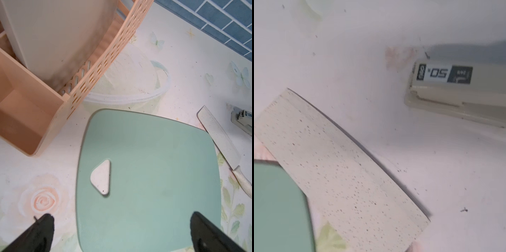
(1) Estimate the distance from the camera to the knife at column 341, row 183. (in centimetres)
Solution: 21.9 cm
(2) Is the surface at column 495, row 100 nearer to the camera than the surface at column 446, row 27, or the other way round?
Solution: The surface at column 495, row 100
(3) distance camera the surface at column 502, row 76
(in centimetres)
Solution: 20.1 cm
